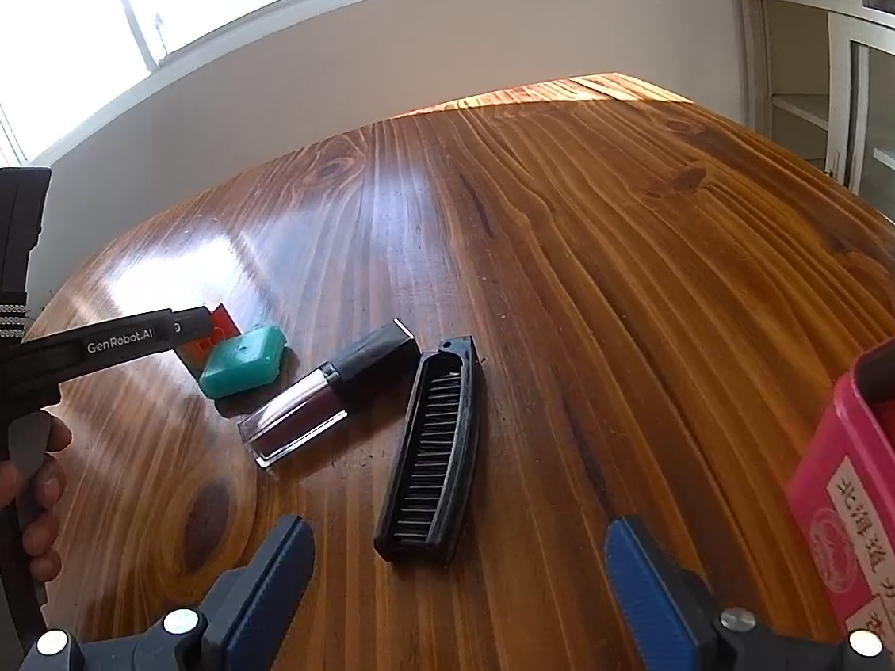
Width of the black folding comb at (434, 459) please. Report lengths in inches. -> About 1.1in.
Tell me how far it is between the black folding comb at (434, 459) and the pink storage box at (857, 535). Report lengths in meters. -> About 0.144m.
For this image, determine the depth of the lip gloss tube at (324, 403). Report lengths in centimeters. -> About 21.3cm.
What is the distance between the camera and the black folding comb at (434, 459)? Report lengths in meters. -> About 0.178m.
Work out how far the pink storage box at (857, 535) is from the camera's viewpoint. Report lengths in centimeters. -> About 9.6cm.
